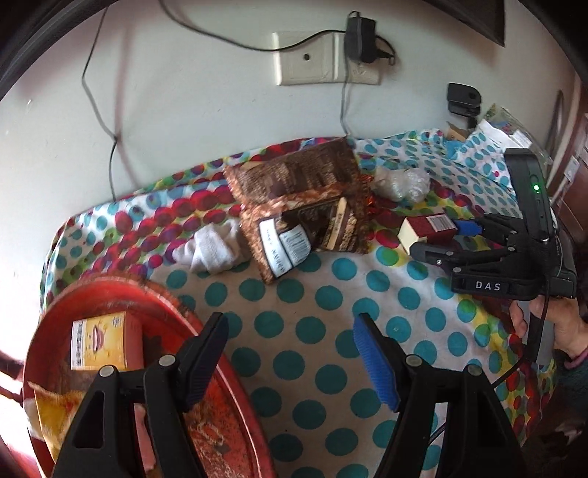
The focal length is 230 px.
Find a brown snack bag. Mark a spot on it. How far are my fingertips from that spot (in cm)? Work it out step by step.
Where the fingertips would meet: at (289, 312), depth ≈ 13.1 cm
Brown snack bag: at (303, 199), depth ≈ 16.6 cm
Forward = object depth − fingertip depth = 16.6 − 13.1 = 3.5 cm
Right of the fingertips ≈ 1.0 cm
Down from the fingertips ≈ -7.5 cm
Total distance = √(forward² + right² + down²) = √(3.5² + 1.0² + (-7.5)²) = 8.3 cm
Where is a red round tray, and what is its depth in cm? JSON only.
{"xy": [229, 442], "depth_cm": 12.1}
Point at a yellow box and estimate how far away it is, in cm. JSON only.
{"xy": [111, 339], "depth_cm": 13.9}
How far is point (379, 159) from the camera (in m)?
0.302
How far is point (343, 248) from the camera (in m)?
0.197
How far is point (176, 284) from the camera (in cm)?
20.8
